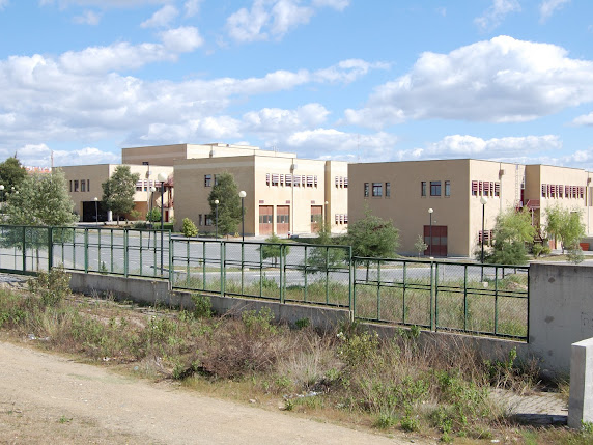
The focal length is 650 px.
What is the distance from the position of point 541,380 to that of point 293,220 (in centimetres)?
6068

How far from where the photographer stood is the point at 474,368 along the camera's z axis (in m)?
13.1

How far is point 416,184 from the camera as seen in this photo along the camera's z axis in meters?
53.7

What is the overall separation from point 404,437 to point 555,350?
5545 mm

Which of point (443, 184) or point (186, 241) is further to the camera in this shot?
point (443, 184)

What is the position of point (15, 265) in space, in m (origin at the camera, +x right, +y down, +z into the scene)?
(-12.28, 1.85, 28.43)

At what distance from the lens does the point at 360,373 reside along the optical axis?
12.6 meters

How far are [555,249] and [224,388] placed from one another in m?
54.9

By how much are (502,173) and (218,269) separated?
130 ft

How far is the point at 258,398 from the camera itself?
471 inches

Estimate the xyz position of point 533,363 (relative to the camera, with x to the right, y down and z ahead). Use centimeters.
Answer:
(495, 295, 1357)

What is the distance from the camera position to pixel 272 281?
65.0 ft

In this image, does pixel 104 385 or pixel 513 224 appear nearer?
pixel 104 385

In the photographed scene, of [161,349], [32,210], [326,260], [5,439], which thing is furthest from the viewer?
[32,210]

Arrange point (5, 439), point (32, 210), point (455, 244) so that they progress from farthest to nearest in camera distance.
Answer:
point (455, 244) > point (32, 210) > point (5, 439)

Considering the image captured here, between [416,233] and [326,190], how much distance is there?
26.6 m

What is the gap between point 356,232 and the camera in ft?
107

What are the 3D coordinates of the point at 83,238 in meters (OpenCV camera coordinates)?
(-8.32, 0.61, 25.42)

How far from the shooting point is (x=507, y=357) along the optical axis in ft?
45.7

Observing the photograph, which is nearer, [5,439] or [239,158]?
[5,439]

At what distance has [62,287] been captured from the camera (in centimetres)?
1993

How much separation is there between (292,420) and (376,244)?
22.1 m

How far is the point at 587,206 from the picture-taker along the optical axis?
68766 mm
